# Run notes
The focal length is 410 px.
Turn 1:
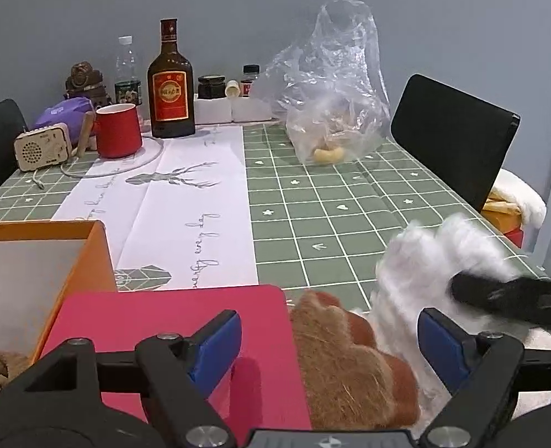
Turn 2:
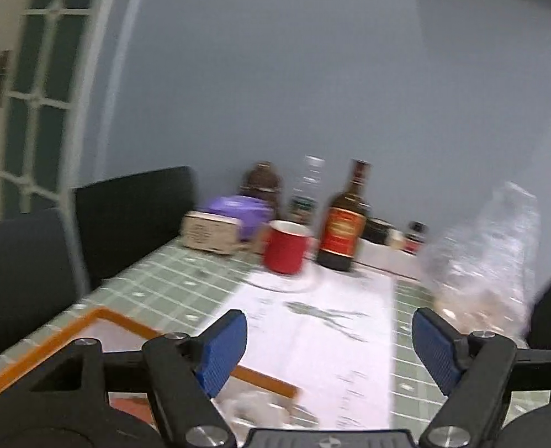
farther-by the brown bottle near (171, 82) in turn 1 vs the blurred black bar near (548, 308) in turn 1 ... 658 millimeters
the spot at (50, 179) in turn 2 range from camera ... 1420 millimeters
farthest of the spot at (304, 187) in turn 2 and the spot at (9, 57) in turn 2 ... The spot at (9, 57) in turn 2
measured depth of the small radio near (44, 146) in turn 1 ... 686 millimeters
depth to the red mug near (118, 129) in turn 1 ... 707 millimeters
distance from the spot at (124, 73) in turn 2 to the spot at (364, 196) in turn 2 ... 791 millimeters
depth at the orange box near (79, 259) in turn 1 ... 229 millimeters
